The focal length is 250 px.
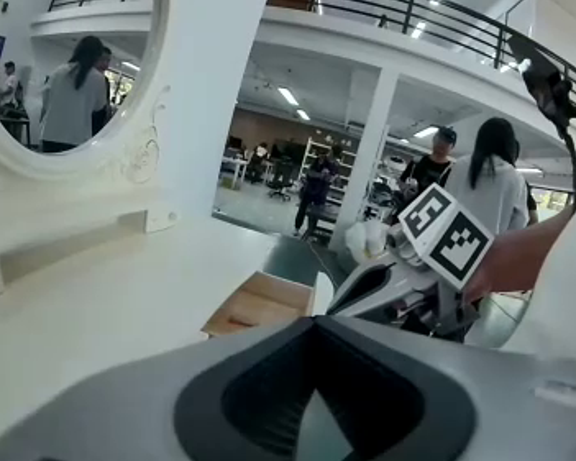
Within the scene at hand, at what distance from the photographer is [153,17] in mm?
509

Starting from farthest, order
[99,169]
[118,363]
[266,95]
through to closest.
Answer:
[266,95], [99,169], [118,363]

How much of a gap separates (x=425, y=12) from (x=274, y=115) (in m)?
3.34

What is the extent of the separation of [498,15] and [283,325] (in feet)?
15.44

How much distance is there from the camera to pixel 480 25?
2.25m

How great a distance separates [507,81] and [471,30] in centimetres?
92.7

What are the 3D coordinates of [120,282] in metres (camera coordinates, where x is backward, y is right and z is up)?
(-0.449, -0.334, -0.110)

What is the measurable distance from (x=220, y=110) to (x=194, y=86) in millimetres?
294

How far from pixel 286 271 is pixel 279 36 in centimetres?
302.3

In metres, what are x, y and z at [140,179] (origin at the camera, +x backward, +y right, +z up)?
(-0.705, -0.463, 0.150)

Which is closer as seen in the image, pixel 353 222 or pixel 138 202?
pixel 138 202

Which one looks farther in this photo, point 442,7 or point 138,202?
point 442,7

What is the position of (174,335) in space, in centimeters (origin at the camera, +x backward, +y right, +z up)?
(-38.9, -18.9, -17.8)

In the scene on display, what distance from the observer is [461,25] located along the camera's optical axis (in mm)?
2330

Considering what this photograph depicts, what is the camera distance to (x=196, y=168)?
1.04 meters

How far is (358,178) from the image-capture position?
10.033ft

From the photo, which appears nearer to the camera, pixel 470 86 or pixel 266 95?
pixel 470 86

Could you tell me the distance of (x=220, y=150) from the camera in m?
1.24

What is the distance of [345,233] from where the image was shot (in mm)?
3013

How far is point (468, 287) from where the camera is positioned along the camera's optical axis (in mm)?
222

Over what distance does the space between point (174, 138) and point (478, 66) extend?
376.9 cm

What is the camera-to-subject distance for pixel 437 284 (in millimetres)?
224

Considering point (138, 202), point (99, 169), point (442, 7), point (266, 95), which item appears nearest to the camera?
point (99, 169)
